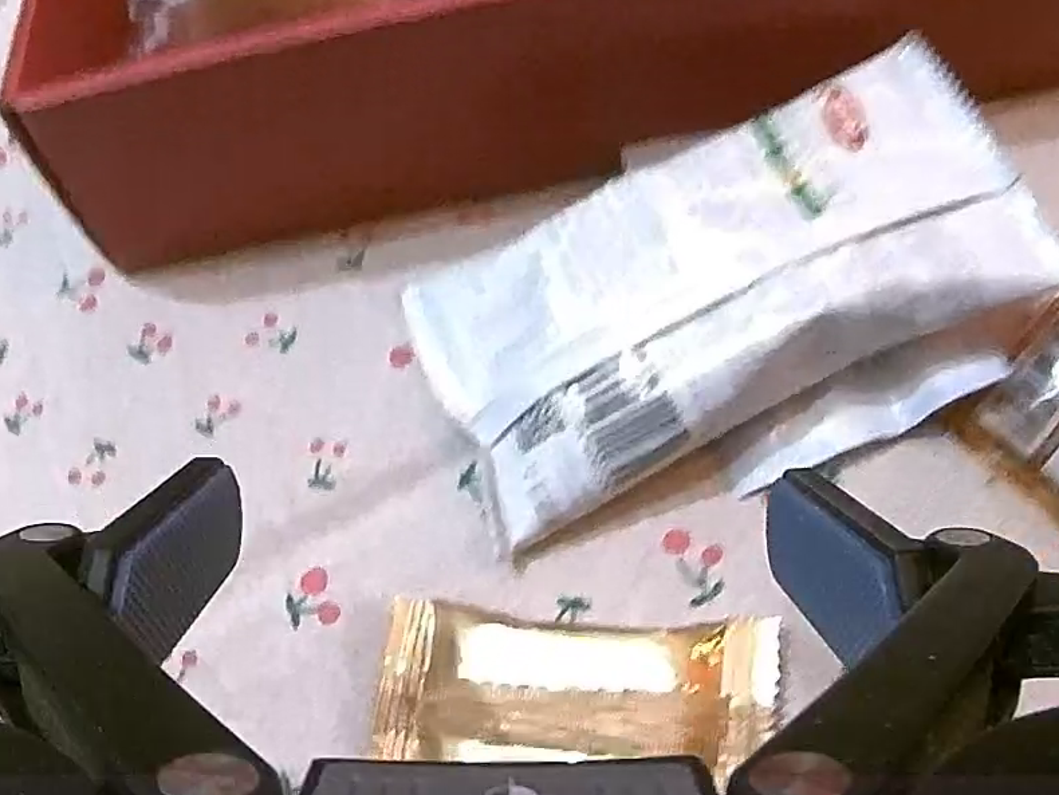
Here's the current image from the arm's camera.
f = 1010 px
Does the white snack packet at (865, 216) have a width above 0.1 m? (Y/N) N
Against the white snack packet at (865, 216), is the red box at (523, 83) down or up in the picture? Up
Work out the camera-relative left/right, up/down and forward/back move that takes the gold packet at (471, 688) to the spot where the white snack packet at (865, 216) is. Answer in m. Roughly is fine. Right 0.08 m, up 0.10 m and forward 0.01 m
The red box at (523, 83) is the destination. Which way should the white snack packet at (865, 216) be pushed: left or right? Left
